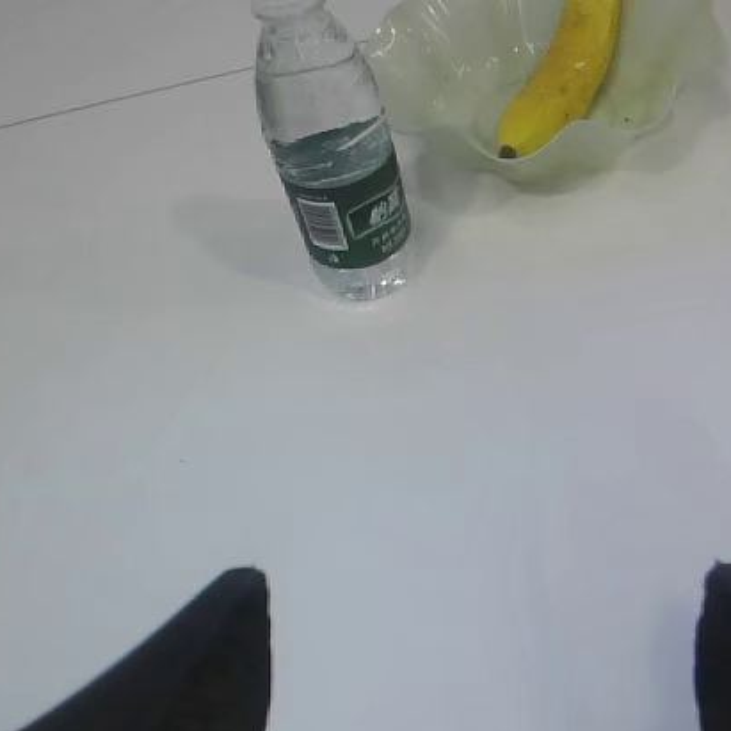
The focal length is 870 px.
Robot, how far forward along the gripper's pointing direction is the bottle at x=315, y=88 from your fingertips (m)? 0.308 m
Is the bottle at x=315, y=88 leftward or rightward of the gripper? Left
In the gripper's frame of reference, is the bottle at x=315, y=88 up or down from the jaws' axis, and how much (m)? Up by 0.061 m
